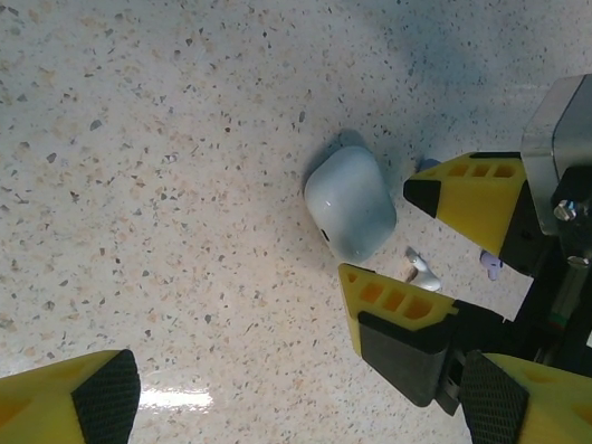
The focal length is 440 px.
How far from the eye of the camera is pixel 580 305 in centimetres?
15.3

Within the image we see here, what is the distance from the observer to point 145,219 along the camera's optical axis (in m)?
0.174

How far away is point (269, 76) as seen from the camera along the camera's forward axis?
0.196m

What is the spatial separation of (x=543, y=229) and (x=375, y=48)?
135mm

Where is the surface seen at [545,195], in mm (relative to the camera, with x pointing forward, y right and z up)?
(134, 78, 8)

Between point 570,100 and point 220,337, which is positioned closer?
point 570,100

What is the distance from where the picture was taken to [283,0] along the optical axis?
19.2 cm

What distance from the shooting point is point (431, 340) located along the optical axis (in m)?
0.158

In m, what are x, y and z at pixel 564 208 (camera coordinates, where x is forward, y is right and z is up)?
(0.115, 0.071, 0.004)

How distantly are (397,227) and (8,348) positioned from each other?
20.9 centimetres

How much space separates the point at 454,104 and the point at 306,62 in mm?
126

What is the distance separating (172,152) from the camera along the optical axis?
17.5 centimetres

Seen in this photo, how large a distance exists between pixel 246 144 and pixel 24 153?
0.087 m

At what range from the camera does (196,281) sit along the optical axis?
0.193 m

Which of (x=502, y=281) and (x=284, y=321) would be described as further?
(x=502, y=281)

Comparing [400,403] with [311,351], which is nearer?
[311,351]

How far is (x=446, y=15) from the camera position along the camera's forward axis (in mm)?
263
